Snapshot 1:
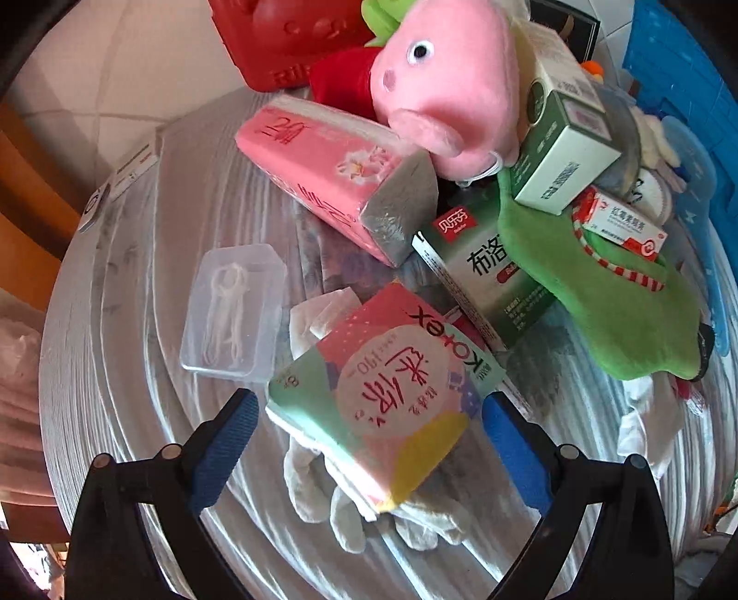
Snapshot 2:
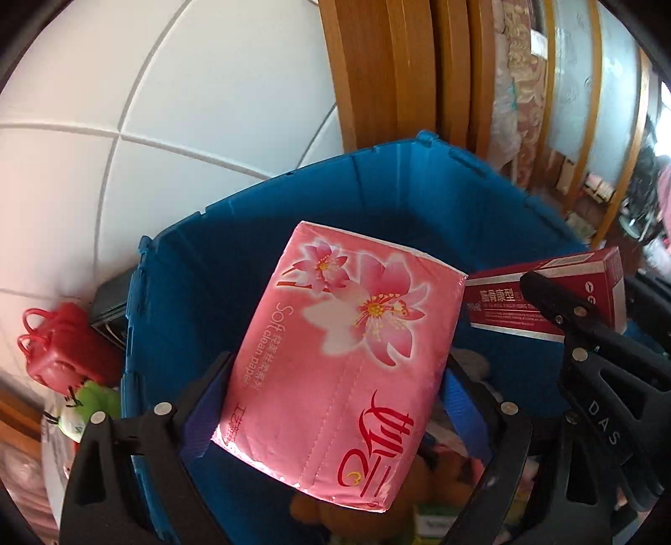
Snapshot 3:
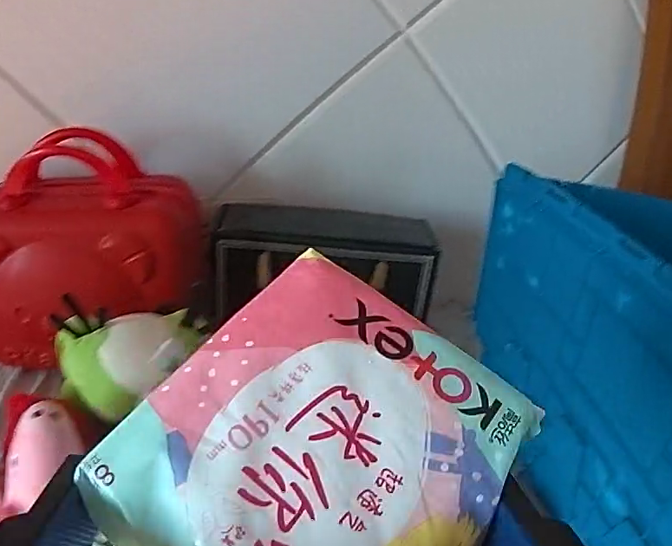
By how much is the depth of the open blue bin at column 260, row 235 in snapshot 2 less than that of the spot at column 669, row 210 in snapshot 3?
27.4 cm.
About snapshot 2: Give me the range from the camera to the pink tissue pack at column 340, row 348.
8.7 cm.
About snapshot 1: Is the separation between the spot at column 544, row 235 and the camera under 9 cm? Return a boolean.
False
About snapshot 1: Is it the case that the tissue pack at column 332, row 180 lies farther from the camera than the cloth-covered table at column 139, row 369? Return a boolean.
False
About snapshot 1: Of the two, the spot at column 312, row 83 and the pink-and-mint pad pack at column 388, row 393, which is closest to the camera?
The pink-and-mint pad pack at column 388, row 393.
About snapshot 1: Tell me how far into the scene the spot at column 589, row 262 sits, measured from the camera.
12.9 cm.
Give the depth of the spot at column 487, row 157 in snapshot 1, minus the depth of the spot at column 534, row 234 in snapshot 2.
-8.1 cm.
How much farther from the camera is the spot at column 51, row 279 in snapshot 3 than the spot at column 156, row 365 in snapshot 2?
34.2 cm.
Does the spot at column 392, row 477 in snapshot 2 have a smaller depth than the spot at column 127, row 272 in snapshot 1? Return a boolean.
True
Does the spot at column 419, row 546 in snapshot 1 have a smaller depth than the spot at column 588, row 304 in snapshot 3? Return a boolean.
True
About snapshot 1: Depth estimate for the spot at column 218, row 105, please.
32.3 cm.
